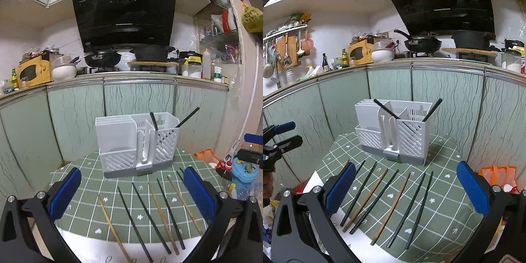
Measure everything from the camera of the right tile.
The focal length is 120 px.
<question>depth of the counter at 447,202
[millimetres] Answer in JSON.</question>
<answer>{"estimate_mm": 258}</answer>
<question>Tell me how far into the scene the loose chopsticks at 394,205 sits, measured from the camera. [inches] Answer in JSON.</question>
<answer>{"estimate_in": 10.7}</answer>
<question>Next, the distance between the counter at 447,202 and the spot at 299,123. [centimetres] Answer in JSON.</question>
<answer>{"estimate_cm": 91.7}</answer>
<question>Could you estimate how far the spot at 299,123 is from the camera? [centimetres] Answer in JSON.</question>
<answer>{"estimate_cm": 66.8}</answer>
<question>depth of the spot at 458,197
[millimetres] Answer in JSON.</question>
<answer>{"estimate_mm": 260}</answer>
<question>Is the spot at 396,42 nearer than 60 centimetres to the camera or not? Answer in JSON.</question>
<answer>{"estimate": false}</answer>
